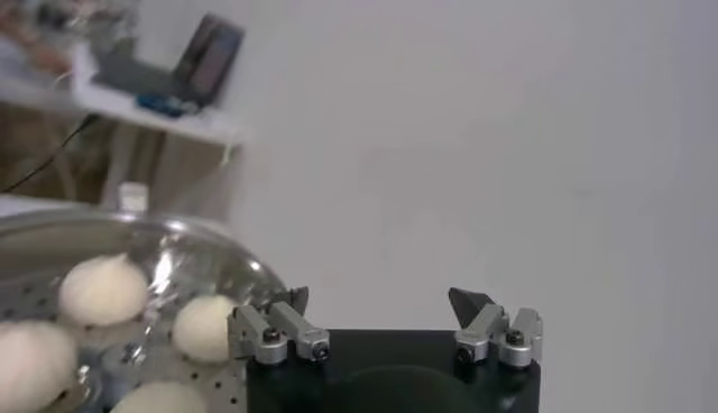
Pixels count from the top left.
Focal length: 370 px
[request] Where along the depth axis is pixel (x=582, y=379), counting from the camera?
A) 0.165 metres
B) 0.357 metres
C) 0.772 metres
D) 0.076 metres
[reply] B) 0.357 metres
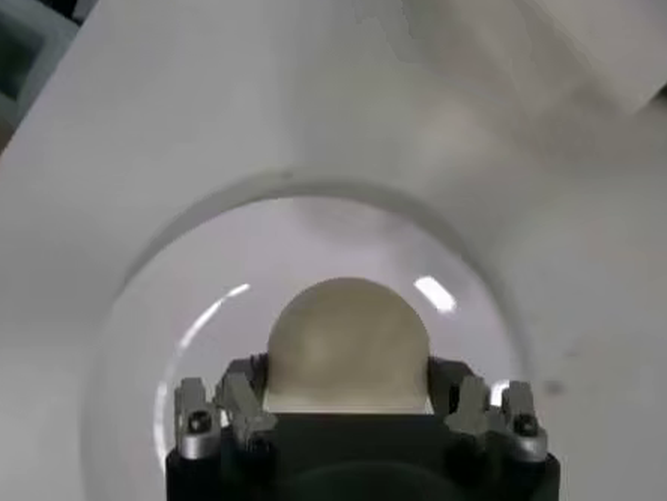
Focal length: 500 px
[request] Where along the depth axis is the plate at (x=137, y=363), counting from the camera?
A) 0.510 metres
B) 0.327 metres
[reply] B) 0.327 metres
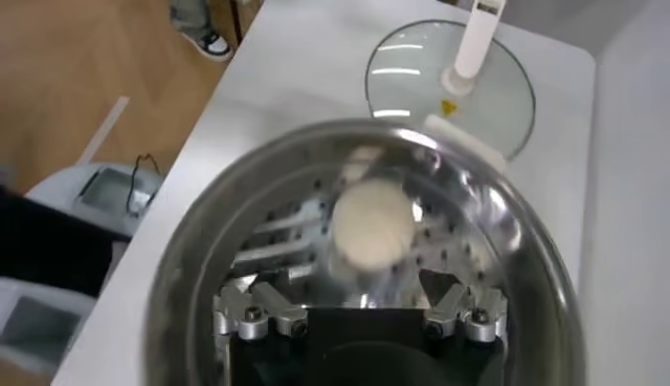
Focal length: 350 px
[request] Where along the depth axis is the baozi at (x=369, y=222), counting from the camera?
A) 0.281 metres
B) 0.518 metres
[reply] A) 0.281 metres
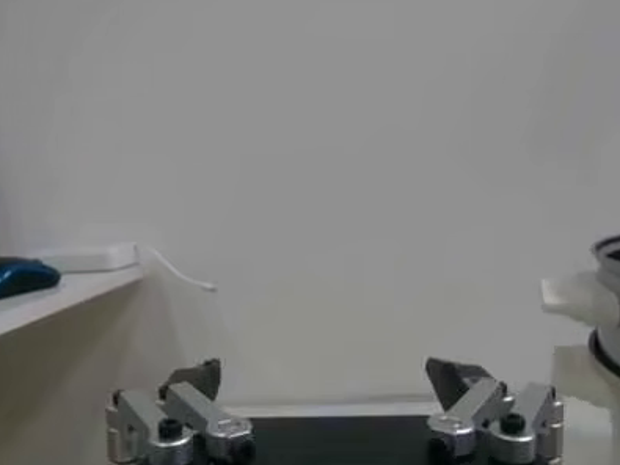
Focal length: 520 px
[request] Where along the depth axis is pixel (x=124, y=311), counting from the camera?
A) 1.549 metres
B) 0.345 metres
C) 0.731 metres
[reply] C) 0.731 metres
